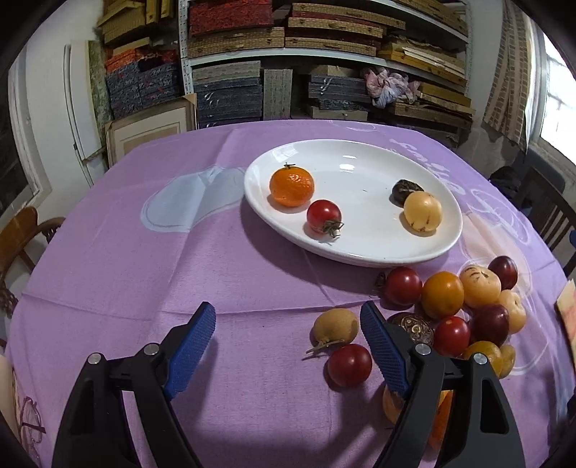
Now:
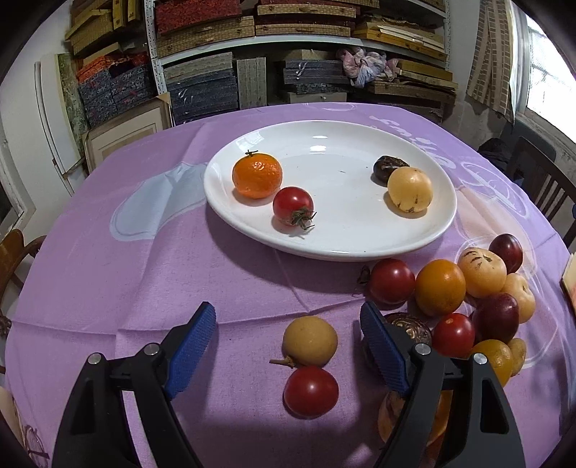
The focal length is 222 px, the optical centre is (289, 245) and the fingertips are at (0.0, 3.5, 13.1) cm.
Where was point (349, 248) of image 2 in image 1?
[369, 254]
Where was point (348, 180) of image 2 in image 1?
[369, 199]
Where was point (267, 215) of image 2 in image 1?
[300, 221]
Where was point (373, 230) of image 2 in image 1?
[389, 244]
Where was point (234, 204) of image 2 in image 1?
[270, 209]
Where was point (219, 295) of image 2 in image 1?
[254, 287]
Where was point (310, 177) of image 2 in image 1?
[337, 192]
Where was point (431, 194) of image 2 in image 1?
[441, 217]
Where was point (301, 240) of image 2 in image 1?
[329, 246]
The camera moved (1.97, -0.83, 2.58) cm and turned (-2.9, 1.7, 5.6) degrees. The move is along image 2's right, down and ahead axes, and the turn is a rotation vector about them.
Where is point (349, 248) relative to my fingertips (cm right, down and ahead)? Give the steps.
Match in image 1: (369, 254)
Lens distortion: too large to triangulate
Depth by eye ≈ 16.1 cm
Right of the camera = (x − centre x) × depth ÷ focal length = (349 − 289) × 16.1 ÷ 222 = 4.4 cm
Down from the camera = (y − centre y) × depth ÷ focal length = (248 − 245) × 16.1 ÷ 222 = 0.2 cm
From the fingertips = (right, down, depth) − fingertips = (4.4, 0.2, 16.1) − (0.0, 3.5, 13.1) = (4.4, -3.3, 3.0) cm
Between the fingers? no
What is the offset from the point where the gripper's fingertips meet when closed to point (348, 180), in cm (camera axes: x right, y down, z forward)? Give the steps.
Match in image 1: (369, 199)
Lens distortion: small
Without the rotation = (369, 199) rotated by (2.9, -1.7, -5.6) degrees = (357, 180)
Disparity in x = 357 − 348 = 9 px, too small to triangulate
Depth by eye ≈ 22.6 cm
Right of the camera ≈ 6.4 cm
Down from the camera ≈ -6.9 cm
From the fingertips = (right, down, depth) − fingertips = (6.4, -6.9, 22.6) − (0.0, 3.5, 13.1) = (6.4, -10.4, 9.5) cm
Between the fingers? no
